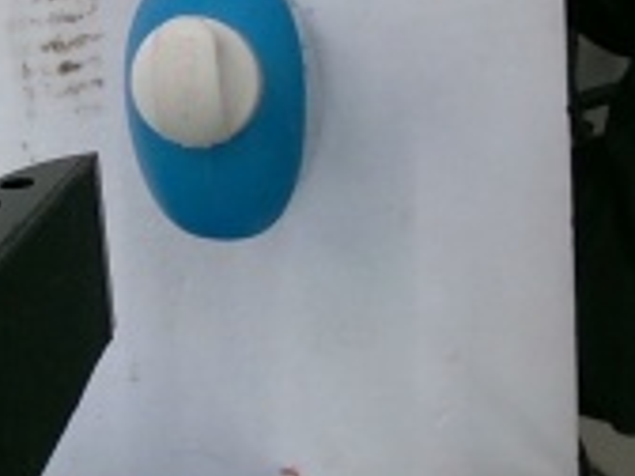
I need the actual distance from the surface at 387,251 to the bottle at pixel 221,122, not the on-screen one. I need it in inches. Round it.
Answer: It's about 8in.
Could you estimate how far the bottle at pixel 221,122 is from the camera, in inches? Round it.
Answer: Looks like 8in.
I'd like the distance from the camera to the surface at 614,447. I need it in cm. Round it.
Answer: 110cm from the camera.
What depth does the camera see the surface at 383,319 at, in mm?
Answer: Estimated at 415mm.
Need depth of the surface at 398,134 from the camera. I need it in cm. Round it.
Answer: About 40cm from the camera.
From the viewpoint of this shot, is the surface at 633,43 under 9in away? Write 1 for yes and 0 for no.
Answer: 0
